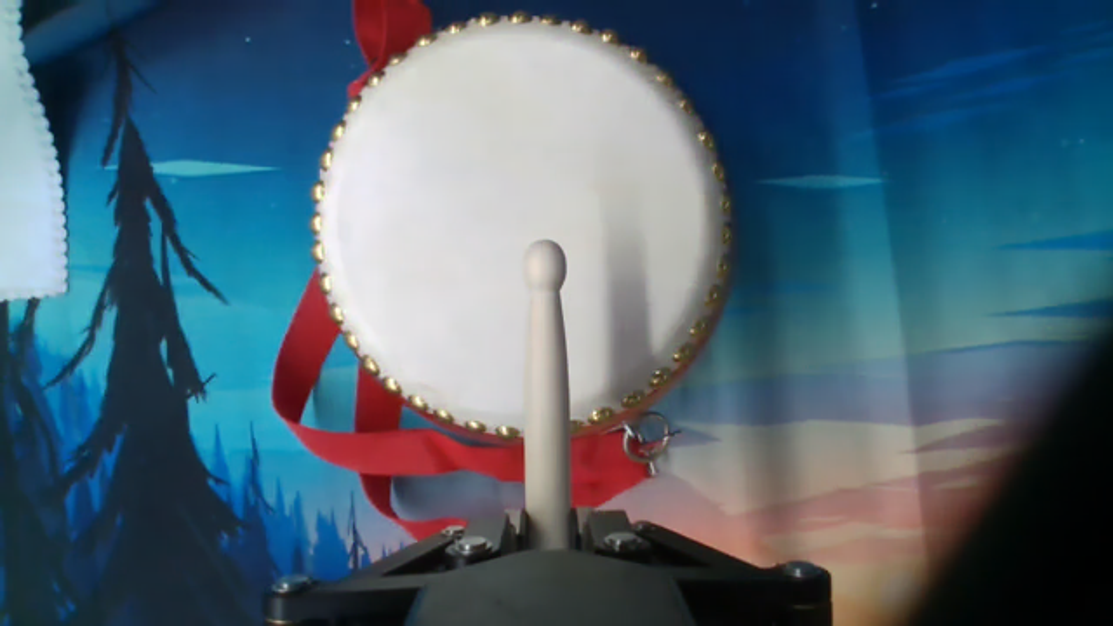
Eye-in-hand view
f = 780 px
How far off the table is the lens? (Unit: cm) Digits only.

41.8

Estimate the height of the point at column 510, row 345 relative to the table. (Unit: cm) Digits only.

11.5

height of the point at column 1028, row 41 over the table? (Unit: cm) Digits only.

0.0

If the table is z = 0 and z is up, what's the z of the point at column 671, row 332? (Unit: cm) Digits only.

11.3

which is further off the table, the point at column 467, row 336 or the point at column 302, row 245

point at column 467, row 336

